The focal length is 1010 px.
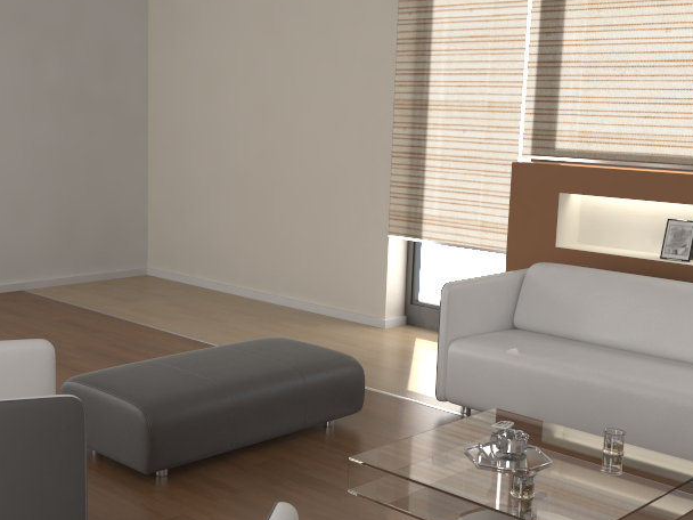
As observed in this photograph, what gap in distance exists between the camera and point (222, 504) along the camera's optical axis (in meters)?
3.81

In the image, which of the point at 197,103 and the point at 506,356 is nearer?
the point at 506,356

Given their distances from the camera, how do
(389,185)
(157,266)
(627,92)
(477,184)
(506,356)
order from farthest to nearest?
(157,266)
(389,185)
(477,184)
(627,92)
(506,356)

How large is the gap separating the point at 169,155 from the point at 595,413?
494cm

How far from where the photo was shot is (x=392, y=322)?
702 cm

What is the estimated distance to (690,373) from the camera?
15.0 feet

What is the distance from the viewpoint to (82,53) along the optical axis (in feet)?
26.3

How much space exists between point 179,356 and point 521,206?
242 centimetres

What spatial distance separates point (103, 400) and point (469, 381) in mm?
1810

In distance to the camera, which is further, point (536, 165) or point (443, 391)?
point (536, 165)

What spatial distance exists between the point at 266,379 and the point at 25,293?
397 cm

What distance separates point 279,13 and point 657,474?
16.1 feet

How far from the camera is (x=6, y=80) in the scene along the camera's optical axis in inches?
297

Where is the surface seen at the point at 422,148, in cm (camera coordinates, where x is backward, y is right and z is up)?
(-662, 49, 72)

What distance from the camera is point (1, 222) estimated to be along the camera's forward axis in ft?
25.1

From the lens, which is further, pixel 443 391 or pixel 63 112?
pixel 63 112

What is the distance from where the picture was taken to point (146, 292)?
26.1 ft

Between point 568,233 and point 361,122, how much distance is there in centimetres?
171

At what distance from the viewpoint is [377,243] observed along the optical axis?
697 centimetres

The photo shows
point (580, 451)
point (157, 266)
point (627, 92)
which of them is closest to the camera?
point (580, 451)

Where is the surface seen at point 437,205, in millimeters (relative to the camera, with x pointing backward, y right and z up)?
(-6578, 582, 349)

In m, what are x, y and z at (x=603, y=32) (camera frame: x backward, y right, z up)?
(-5.71, 1.42, 1.26)

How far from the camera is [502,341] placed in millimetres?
5035
